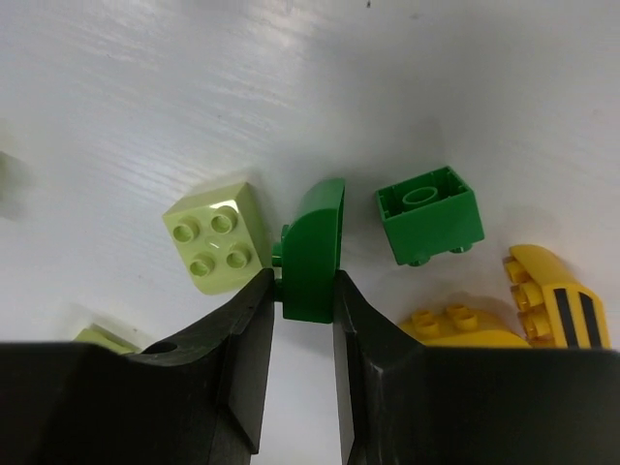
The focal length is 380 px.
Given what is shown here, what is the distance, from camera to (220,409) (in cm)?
6.6

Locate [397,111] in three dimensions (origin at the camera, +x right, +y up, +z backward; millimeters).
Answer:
(30, 45, -144)

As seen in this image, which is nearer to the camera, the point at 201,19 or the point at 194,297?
the point at 201,19

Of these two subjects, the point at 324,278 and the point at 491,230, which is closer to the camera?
the point at 324,278

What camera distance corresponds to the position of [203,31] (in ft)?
0.444

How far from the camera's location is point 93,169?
15.9 centimetres

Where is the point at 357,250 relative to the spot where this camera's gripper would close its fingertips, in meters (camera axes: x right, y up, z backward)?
(0.023, 0.010, -0.020)

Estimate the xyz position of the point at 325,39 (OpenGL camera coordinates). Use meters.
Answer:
(0.002, 0.068, -0.134)

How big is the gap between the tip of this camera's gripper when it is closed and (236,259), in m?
0.028

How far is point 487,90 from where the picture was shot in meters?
0.139

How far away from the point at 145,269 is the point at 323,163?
99mm

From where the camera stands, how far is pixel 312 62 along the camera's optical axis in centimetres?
13.8

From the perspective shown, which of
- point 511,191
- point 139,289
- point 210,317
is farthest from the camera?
point 139,289

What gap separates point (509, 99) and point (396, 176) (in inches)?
1.95

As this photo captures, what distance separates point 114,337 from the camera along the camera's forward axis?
0.199 meters

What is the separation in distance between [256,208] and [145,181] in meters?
0.049

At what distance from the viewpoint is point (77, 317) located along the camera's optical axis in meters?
0.194

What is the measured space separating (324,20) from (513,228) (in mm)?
113

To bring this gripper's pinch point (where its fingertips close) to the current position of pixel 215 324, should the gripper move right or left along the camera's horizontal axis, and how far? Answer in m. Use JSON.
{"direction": "left", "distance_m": 0.018}

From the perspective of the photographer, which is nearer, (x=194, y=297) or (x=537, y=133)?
(x=537, y=133)

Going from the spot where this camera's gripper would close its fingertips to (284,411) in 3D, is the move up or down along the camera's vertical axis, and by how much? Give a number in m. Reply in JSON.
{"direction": "down", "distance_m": 0.085}

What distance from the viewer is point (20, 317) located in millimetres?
197

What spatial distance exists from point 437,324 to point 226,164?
110 mm

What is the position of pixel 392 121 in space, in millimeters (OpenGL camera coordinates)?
(28, 41, -145)

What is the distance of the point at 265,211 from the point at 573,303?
0.411 ft

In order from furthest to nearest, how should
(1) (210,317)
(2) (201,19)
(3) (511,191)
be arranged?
1. (3) (511,191)
2. (2) (201,19)
3. (1) (210,317)

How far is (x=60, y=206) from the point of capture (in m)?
0.168
